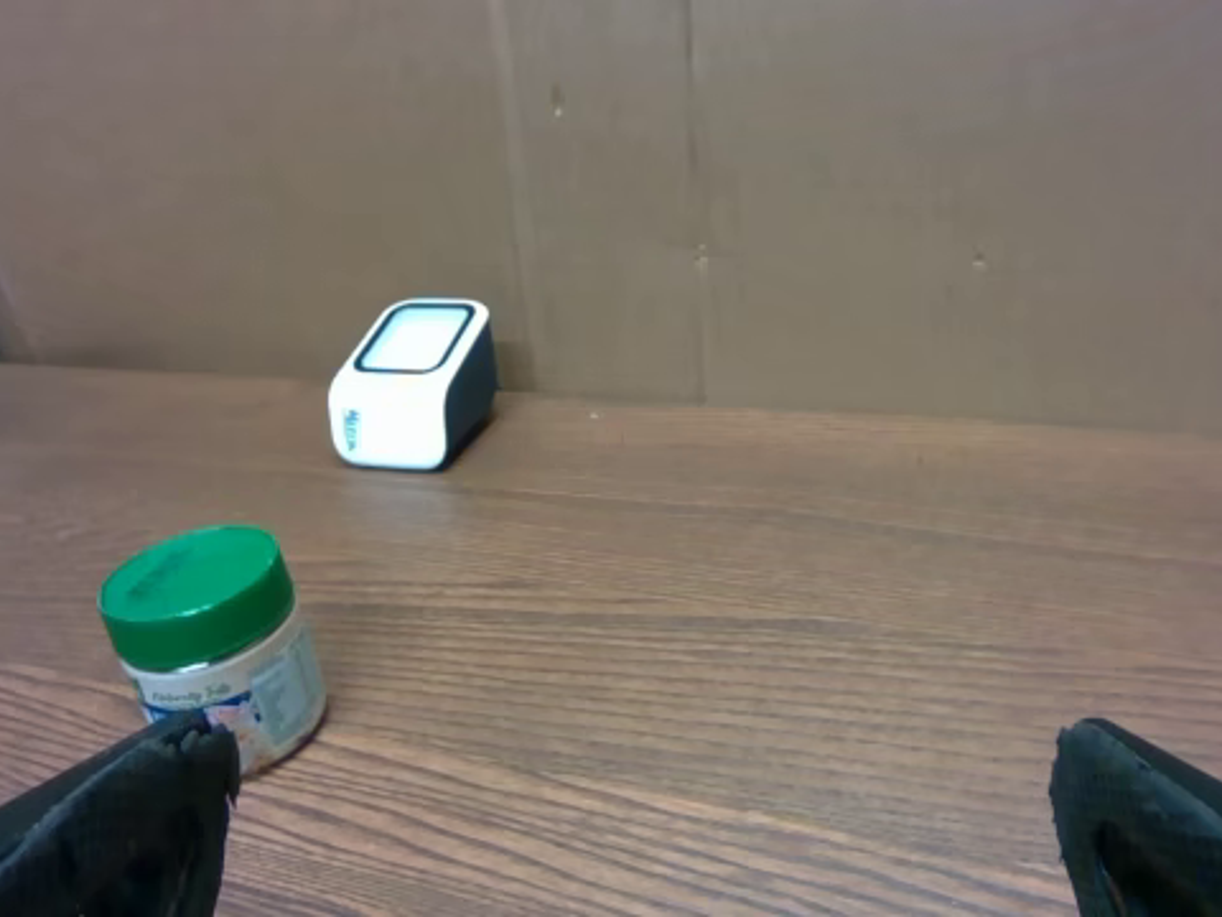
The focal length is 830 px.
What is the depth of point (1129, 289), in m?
0.531
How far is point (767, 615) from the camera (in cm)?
40.9
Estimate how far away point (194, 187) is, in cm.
72.4
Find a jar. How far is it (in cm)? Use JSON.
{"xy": [199, 615], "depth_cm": 29.8}
